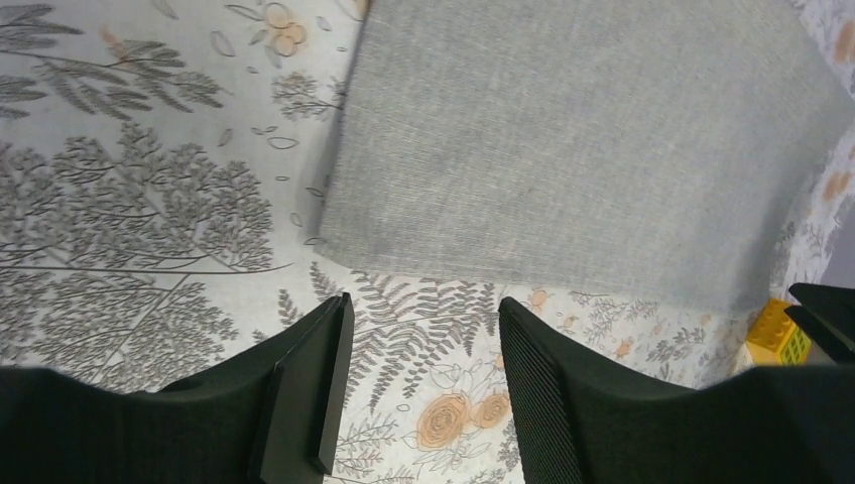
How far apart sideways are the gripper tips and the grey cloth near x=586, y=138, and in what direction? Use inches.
3.8 inches right
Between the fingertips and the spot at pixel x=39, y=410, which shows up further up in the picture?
the fingertips
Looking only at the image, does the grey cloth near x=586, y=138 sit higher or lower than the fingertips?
higher
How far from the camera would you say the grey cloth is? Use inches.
10.3 inches
